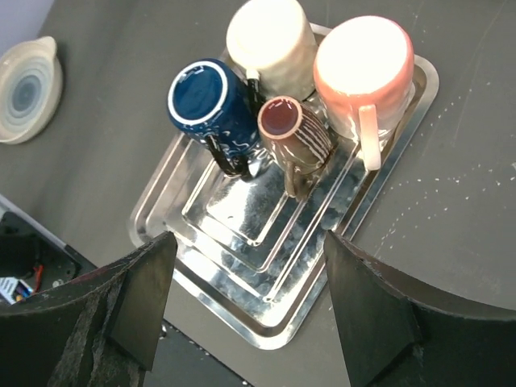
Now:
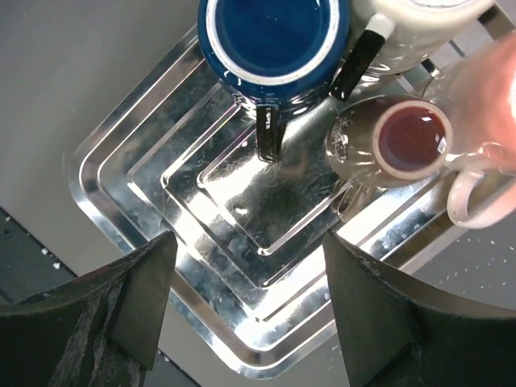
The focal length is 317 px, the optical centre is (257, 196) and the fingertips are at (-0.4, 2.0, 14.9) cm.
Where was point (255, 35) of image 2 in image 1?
[193, 103]
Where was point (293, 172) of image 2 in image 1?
[259, 182]
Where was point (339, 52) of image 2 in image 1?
[234, 93]
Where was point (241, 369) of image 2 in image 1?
[261, 344]
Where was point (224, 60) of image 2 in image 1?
[181, 120]
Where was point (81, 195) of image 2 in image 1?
[137, 239]
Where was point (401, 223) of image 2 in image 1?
[342, 189]
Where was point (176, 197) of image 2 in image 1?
[192, 224]
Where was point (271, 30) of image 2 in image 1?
[200, 97]
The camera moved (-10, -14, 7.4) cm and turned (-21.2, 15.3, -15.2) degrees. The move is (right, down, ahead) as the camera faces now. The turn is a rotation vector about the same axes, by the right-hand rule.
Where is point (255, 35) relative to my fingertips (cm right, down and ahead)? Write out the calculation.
In image 1: (193, 103)
Lens distortion: small
Corrected for the turn = (193, 103) rotated by (21.2, -15.3, 15.2) degrees = (126, -99)
Parallax in y = -99 − 35 = -134 px
Pixels from centre = -99 − 196 = -295 px
Depth = (focal length × move down − pixels from centre × move ahead) / parallax = (317 × (-14) − (-295) × 7.4) / (-134) = (-4438 − (-2183)) / (-134) = -2255 / (-134) = 16.8 cm
Right of the camera = (x − centre x) × depth / focal length = (255 − 257) × 16.8 / 317 = -0.1 cm
Down from the camera = (y − centre y) × depth / focal length = (35 − 196) × 16.8 / 317 = -8.5 cm
From the fingertips = (right, down, depth) − fingertips = (-0.1, -8.5, 16.8) − (-0.4, 2.0, 14.9) = (0.3, -10.5, 1.9) cm
Would the fingertips close on that exact spot? no
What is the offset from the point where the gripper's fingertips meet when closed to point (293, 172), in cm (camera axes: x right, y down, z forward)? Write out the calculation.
In image 1: (259, 182)
Lens distortion: small
Corrected for the turn = (259, 182) rotated by (21.2, -15.3, 15.2) degrees = (190, 44)
Parallax in y = 44 − 172 = -128 px
Pixels from centre = 44 − 196 = -152 px
Depth = (focal length × move down − pixels from centre × move ahead) / parallax = (317 × (-14) − (-152) × 7.4) / (-128) = (-4438 − (-1124.8)) / (-128) = -3313.2 / (-128) = 25.9 cm
Right of the camera = (x − centre x) × depth / focal length = (293 − 257) × 25.9 / 317 = 2.9 cm
Down from the camera = (y − centre y) × depth / focal length = (172 − 196) × 25.9 / 317 = -2.0 cm
From the fingertips = (right, down, depth) − fingertips = (2.9, -2.0, 25.9) − (-0.4, 2.0, 14.9) = (3.3, -4.0, 11.0) cm
Would the fingertips close on that exact spot? no
